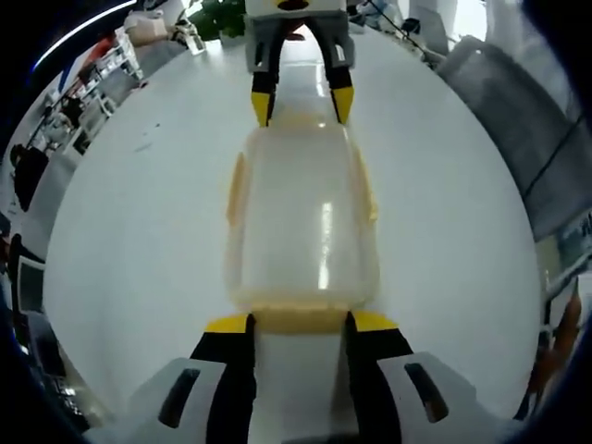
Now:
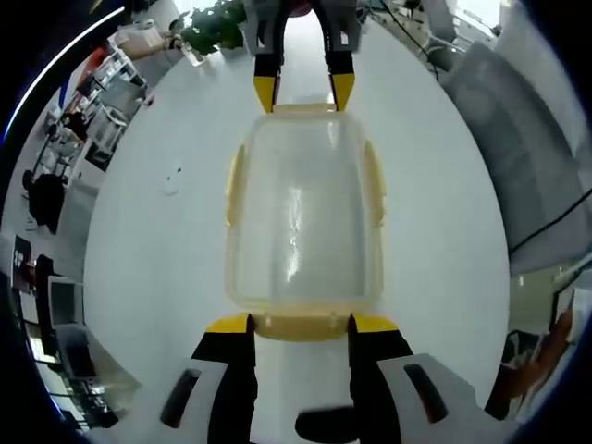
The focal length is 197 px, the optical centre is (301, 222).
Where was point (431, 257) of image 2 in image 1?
[457, 202]
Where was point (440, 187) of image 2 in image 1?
[449, 138]
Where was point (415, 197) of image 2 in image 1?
[426, 141]
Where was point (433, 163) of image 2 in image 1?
[437, 118]
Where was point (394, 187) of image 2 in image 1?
[401, 129]
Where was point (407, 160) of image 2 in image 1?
[410, 111]
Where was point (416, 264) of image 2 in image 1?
[443, 207]
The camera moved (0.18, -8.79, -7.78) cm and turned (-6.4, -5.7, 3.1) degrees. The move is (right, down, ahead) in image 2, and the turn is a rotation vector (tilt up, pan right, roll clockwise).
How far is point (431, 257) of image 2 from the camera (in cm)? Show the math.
In image 1: (457, 202)
Lens distortion: too large to triangulate
Depth by eye ≈ 20.5 cm
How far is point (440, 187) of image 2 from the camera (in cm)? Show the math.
In image 1: (449, 138)
Lens distortion: too large to triangulate
Depth by eye ≈ 22.7 cm
